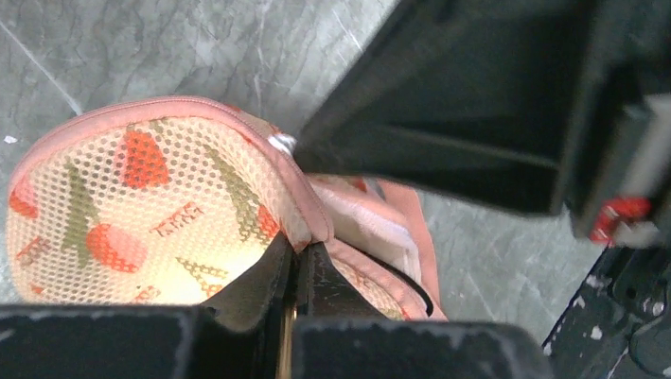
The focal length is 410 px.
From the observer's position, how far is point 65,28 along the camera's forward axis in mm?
191

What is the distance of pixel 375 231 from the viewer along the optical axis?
0.16 metres

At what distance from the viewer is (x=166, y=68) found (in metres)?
0.20

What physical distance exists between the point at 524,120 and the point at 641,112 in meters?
0.03

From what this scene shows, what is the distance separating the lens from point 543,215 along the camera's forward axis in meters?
0.11

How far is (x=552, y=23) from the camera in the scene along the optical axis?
0.259 feet

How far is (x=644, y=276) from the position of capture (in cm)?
29.8

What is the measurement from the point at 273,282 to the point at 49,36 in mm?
184

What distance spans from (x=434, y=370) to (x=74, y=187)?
149mm

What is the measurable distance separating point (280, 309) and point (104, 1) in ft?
0.63

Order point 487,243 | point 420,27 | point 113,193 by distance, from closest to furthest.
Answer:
point 420,27, point 113,193, point 487,243

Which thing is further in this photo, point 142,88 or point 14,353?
point 142,88

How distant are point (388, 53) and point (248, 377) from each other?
77 millimetres

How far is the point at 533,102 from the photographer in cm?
9.6

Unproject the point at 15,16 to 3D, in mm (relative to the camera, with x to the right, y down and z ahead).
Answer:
(-151, -82, 185)

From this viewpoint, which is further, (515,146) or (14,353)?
(515,146)

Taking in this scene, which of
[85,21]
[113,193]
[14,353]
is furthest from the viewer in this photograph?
[85,21]

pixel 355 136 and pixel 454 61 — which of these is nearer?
pixel 454 61

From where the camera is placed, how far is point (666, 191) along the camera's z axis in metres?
0.08

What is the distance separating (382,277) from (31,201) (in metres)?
0.13

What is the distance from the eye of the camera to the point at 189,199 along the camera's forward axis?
0.14 m

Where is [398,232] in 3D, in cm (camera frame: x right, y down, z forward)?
(2.5, 1.7, 16.5)

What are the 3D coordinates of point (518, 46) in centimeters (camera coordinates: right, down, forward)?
(3.8, -2.9, 8.5)
